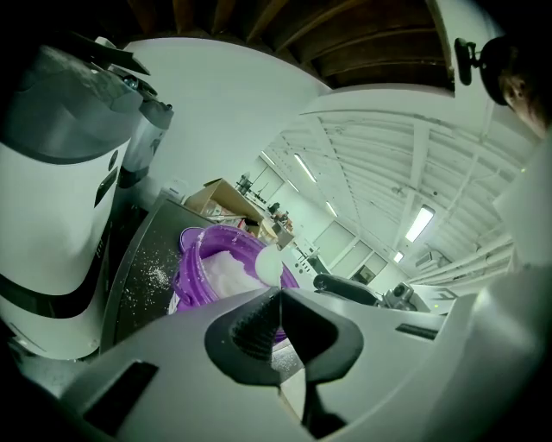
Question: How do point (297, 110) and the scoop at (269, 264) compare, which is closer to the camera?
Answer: The scoop at (269, 264).

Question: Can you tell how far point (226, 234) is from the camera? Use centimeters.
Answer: Roughly 19.8 centimeters.

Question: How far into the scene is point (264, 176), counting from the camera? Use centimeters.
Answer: Roughly 485.4 centimeters.

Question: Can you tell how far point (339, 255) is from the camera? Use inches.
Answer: Roughly 192.2 inches.

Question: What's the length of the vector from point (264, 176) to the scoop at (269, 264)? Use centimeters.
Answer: Roughly 509.2 centimeters.

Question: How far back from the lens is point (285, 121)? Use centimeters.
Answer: Roughly 119.6 centimeters.

